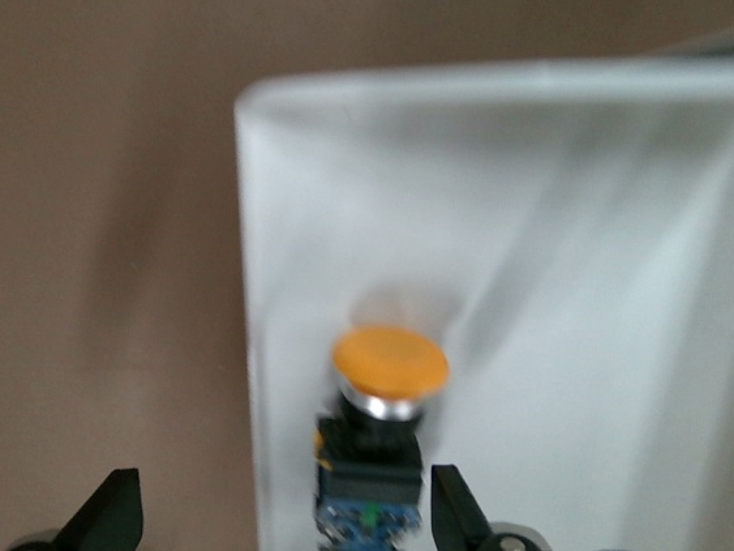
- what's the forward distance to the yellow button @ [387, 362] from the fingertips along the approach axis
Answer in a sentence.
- The forward distance from the fingertips along the gripper's axis to the yellow button @ [387, 362] is 22 mm.
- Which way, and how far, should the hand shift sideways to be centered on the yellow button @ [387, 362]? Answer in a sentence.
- Compared with the fingertips, the yellow button @ [387, 362] sits off to the side by 36 mm to the right.
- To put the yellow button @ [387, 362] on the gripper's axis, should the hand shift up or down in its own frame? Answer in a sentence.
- In the end effector's frame, pointing straight at the yellow button @ [387, 362] requires the gripper to move up.
